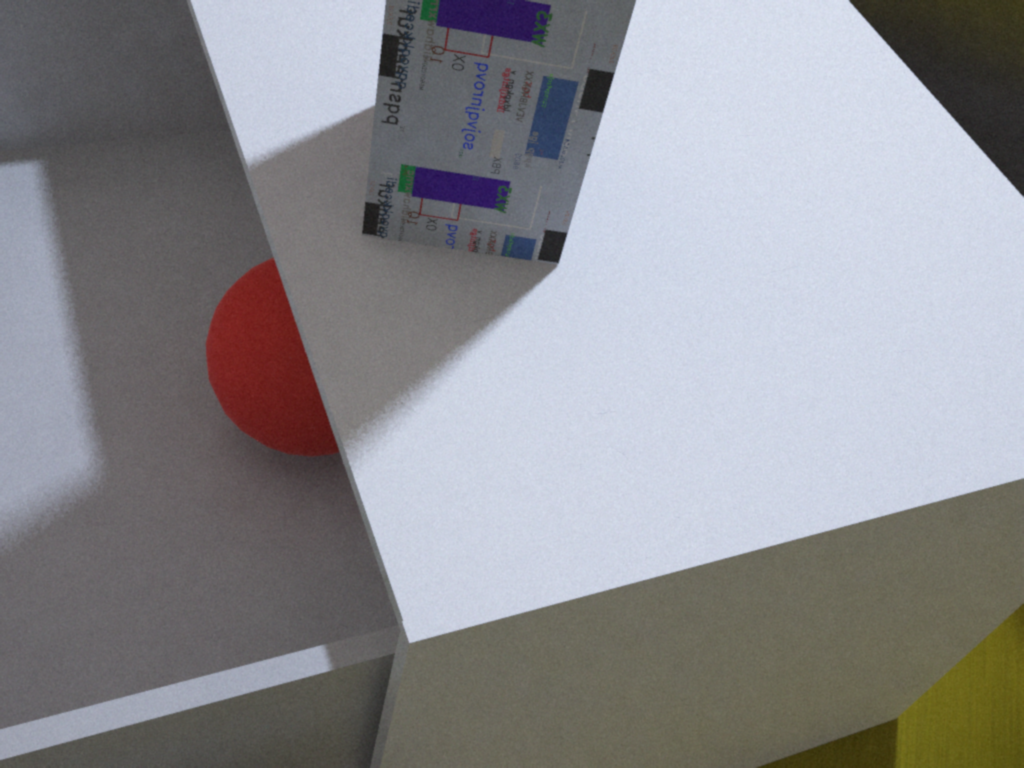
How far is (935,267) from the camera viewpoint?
1.382ft

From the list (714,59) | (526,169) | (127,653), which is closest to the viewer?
(526,169)

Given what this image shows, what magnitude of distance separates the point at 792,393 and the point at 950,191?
0.145 metres

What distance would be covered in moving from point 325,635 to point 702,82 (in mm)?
270

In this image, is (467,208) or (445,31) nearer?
(445,31)

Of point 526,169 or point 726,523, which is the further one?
point 526,169

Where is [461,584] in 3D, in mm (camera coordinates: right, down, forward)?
(-14, 54, 302)

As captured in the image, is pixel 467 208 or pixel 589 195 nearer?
pixel 467 208

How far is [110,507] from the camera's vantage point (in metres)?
0.436

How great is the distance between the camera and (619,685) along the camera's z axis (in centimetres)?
37.8

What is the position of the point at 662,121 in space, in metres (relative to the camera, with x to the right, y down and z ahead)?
(0.060, -0.105, 0.448)

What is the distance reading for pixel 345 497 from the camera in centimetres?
45.7

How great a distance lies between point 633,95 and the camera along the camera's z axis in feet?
1.496

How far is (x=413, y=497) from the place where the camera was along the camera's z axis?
0.317 meters

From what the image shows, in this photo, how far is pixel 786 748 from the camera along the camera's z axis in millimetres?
551

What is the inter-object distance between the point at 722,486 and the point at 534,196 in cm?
11.0

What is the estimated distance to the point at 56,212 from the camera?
527 millimetres

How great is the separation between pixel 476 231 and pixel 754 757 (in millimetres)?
312

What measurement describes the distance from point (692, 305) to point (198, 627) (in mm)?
213

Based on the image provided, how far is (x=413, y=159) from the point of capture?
0.352m

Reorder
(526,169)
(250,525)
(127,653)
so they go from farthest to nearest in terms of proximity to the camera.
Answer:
(250,525) > (127,653) > (526,169)

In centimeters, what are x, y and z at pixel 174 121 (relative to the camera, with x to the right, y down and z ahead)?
(-17.1, -13.3, 56.9)

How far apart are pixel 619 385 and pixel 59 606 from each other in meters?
0.219
